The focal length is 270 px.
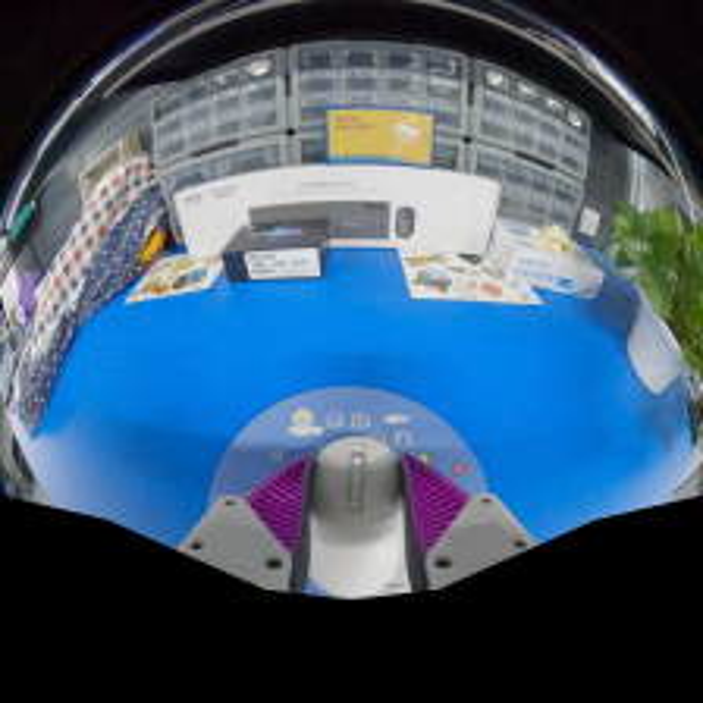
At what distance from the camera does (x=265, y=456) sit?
196mm

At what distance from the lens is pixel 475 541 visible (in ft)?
0.22

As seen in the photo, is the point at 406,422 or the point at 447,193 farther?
the point at 447,193

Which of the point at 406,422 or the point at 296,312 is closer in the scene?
the point at 406,422

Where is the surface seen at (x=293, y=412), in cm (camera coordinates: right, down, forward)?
(-5.0, 5.2, 22.5)

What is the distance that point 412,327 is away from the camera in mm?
296

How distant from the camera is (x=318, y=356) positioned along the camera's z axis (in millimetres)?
272

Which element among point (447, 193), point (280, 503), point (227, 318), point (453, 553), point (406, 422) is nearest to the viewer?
point (453, 553)

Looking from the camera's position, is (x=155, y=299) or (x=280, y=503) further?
(x=155, y=299)

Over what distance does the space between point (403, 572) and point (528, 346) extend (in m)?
0.27

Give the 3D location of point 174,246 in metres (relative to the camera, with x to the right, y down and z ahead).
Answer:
(-0.405, -0.238, 0.494)

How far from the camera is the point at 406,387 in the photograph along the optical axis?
0.802 ft

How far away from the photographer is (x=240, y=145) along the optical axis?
335 millimetres

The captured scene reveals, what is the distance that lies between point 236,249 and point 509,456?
395 millimetres

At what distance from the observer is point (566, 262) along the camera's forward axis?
0.31 meters

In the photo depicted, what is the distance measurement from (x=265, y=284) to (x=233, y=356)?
5.21 inches

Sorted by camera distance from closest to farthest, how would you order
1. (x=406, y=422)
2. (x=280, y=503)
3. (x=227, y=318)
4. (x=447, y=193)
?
(x=280, y=503) → (x=406, y=422) → (x=227, y=318) → (x=447, y=193)

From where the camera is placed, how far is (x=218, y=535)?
70mm

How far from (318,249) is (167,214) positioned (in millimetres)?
409

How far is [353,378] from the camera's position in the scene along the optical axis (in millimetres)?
253

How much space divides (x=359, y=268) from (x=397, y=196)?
0.12m

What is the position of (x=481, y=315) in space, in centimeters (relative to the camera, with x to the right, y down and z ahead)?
(16.0, -4.3, 31.1)

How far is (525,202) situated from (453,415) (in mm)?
444
